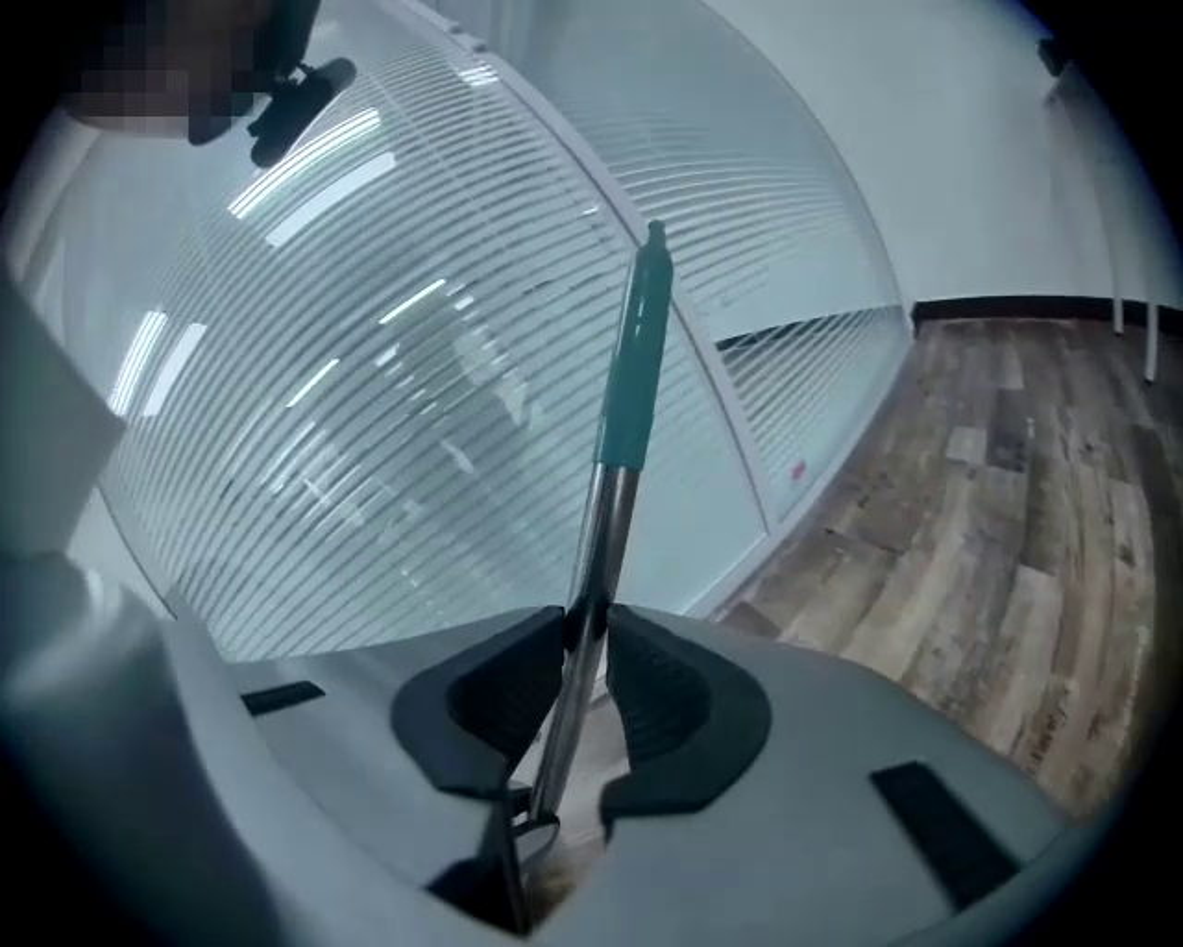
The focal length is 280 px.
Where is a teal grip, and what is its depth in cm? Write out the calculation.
Position in the image: (631, 400)
Edges: (617, 340), (663, 348)
Size in pixels = sqrt((663 - 617)^2 + (348 - 340)^2) = 47 px
Physical size: about 1.8 cm
Distance = focal length * physical size / size in pixels = 280 * 1.8 / 47 = 10.7 cm
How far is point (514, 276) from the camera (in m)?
0.30
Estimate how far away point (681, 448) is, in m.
0.42
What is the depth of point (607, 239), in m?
0.32
